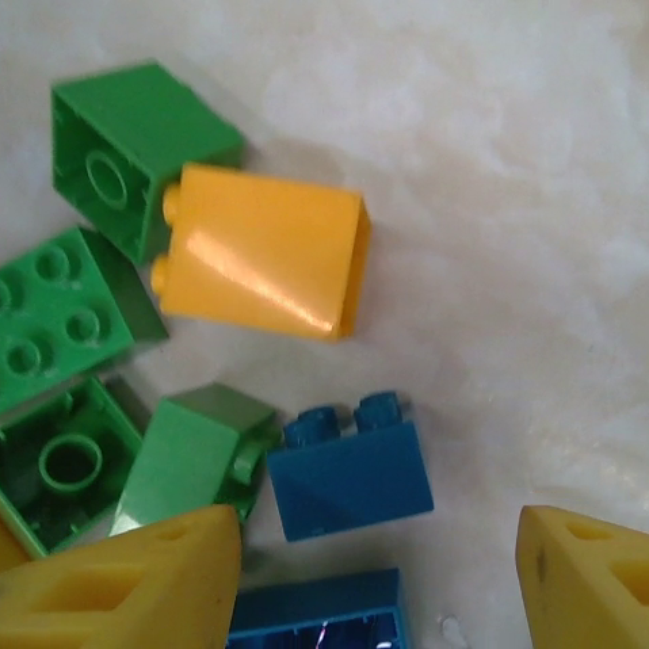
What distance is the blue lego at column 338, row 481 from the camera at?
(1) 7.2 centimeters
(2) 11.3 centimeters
(2)
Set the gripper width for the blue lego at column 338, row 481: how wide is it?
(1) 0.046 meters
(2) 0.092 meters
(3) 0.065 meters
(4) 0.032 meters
(4)
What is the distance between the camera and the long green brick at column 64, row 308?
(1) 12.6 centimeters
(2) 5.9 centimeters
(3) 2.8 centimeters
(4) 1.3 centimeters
(1)
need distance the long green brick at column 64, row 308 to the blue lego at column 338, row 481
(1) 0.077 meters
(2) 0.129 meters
(1)
